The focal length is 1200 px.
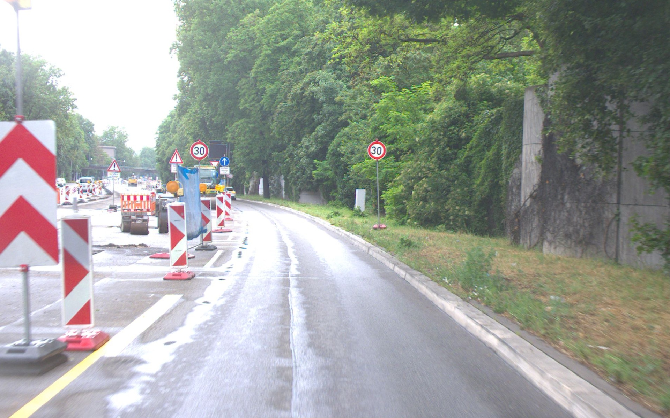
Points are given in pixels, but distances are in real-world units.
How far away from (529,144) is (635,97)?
50.4ft

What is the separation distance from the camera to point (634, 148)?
80.7 ft

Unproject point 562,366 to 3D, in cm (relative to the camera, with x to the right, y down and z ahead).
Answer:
(185, 129, 963)

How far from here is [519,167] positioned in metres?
36.3

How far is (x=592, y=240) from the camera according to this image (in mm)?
25157

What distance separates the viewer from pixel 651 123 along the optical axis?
2324 centimetres

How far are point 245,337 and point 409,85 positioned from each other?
4351 centimetres

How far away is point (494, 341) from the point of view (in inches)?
460

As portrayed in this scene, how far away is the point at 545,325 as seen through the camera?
38.6 ft

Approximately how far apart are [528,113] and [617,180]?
35.7 feet

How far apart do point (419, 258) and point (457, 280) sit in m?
6.10

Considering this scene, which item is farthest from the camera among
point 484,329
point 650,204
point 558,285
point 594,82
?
point 650,204

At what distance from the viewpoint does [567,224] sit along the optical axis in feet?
85.6

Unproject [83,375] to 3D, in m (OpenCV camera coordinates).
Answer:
(-2.02, 1.38, 9.69)

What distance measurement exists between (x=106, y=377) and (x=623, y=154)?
1295 centimetres

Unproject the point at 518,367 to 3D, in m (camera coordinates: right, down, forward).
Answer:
(1.60, 1.39, 10.31)

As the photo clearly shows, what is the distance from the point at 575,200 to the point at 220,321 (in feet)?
45.5

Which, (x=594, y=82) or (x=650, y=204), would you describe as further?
(x=650, y=204)

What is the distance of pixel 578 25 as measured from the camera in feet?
64.6

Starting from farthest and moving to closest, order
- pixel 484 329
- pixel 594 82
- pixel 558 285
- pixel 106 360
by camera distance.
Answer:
pixel 594 82
pixel 558 285
pixel 484 329
pixel 106 360

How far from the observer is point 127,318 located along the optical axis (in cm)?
1381

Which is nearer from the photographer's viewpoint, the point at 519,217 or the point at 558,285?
the point at 558,285

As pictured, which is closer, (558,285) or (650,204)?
(558,285)
